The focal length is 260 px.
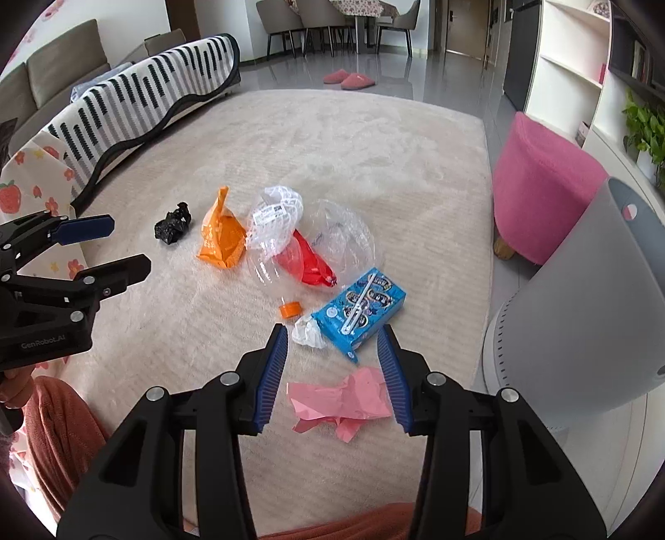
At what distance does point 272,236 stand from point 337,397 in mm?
264

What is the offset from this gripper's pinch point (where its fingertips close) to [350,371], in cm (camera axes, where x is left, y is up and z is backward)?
(-2.4, -10.6, -20.0)

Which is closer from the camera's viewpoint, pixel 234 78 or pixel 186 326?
pixel 186 326

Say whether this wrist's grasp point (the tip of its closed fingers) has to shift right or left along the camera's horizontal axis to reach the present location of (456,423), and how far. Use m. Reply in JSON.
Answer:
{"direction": "right", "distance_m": 0.035}

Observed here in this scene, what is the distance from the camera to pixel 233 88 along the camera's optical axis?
3.950ft

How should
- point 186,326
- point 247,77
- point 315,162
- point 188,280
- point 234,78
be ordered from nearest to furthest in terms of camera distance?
1. point 186,326
2. point 188,280
3. point 315,162
4. point 234,78
5. point 247,77

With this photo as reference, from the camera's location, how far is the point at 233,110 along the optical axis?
1.000 metres

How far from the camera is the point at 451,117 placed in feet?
2.761

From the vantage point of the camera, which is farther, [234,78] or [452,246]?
[234,78]

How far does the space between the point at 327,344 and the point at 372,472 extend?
7.66 inches

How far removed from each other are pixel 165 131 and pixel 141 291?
106.1 cm

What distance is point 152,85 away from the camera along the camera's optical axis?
69.5cm

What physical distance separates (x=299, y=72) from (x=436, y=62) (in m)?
1.881

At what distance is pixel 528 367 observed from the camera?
8.09 inches

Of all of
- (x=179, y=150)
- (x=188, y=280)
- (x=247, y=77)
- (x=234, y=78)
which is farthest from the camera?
(x=247, y=77)

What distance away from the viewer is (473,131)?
2.533 ft

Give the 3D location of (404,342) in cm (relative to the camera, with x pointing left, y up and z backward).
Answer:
(-10.4, -10.9, -34.8)

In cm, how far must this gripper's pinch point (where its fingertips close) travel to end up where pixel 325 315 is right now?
21.4

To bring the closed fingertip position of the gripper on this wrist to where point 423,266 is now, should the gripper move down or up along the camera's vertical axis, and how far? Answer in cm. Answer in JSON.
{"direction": "up", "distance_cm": 3.8}

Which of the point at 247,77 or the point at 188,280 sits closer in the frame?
the point at 188,280

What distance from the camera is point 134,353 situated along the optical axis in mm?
342

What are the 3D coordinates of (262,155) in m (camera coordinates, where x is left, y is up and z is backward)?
(0.206, 0.328, -0.681)

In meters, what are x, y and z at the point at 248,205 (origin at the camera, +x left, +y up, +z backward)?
(0.190, 0.140, -0.546)

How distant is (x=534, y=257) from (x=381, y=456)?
0.395 metres

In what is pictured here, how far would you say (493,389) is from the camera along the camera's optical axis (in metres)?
0.261

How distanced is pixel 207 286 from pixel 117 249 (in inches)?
14.22

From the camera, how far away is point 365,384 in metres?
0.288
